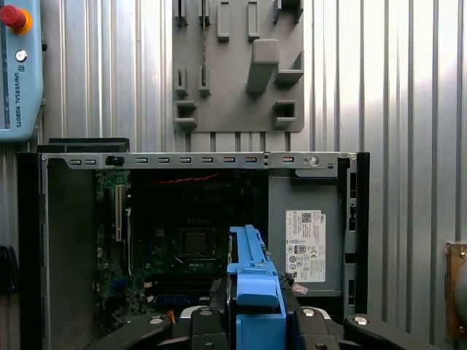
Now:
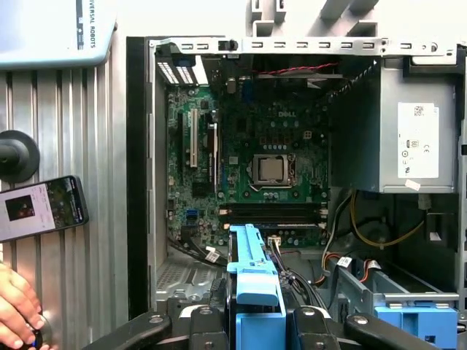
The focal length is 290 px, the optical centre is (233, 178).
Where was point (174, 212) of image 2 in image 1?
[103, 282]
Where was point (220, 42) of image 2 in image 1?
[108, 157]
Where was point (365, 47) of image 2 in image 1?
[248, 161]
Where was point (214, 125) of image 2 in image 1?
[128, 211]
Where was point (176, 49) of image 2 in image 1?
[65, 164]
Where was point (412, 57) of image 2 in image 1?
[295, 170]
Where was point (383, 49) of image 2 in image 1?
[265, 163]
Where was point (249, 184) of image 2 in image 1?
[174, 256]
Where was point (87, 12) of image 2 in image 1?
[12, 92]
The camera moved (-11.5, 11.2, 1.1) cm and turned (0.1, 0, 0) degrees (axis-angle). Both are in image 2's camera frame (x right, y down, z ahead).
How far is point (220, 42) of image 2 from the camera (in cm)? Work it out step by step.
Match in image 1: (108, 157)
Lens distortion: small
With the camera's turn undone = (108, 157) rotated by (-0.1, 0, 0) degrees = (108, 158)
Parallax in y = 158 − 42 = 116 px
Pixels from centre = 158 − 178 = -20 px
Depth = (focal length × move down − pixels from centre × move ahead) ÷ parallax = (290 × 11.2 − (-20) × 1.1) ÷ 116 = (3248 − (-22)) ÷ 116 = 3270 ÷ 116 = 28.2 cm
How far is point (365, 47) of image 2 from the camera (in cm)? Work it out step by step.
Match in image 1: (248, 161)
Lens distortion: small
With the camera's turn undone = (248, 161) rotated by (-0.1, 0, 0) degrees = (248, 162)
Parallax in x = 248 − 365 = -117 px
Pixels from centre = 248 − 233 = 15 px
Depth = (focal length × move right − pixels from centre × move ahead) ÷ parallax = (290 × (-11.5) − 15 × 1.1) ÷ (-117) = (-3335 − 16.5) ÷ (-117) = -3351.5 ÷ (-117) = 28.6 cm
